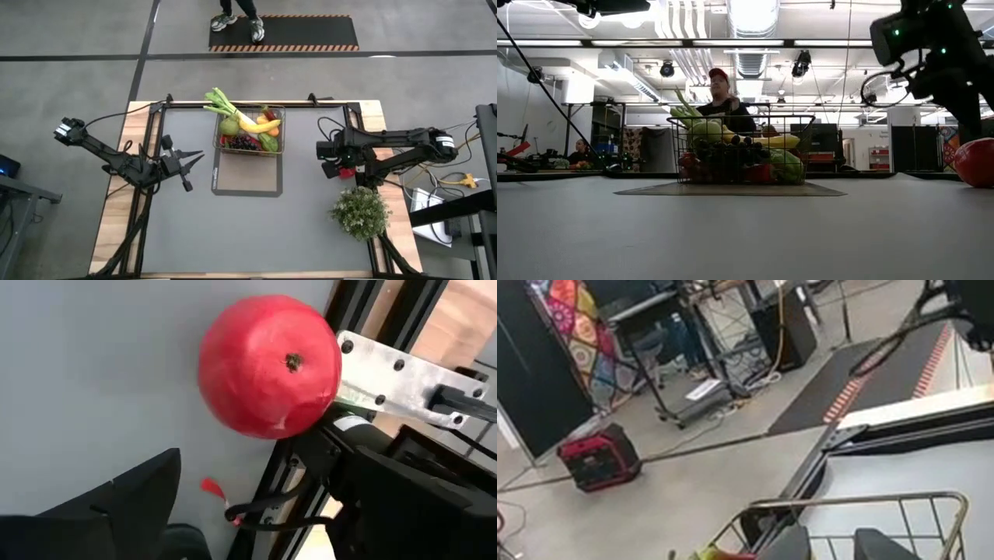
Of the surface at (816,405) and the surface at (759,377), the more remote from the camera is the surface at (759,377).
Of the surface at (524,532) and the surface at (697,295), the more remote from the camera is the surface at (697,295).
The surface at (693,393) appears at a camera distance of 461 centimetres.
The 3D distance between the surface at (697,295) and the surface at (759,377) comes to 79 centimetres.
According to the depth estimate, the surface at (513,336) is 493 centimetres from the camera.
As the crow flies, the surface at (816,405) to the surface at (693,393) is 131 centimetres.
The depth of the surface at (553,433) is 518 centimetres.
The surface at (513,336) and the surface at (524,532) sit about 183 centimetres from each other.
